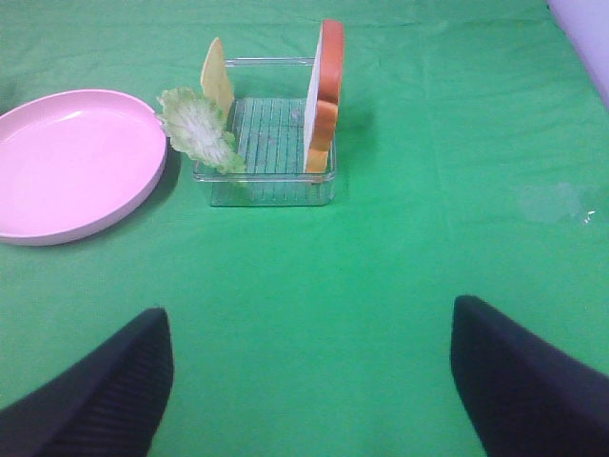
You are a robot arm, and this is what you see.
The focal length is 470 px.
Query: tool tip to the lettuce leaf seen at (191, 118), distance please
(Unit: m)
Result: 0.362
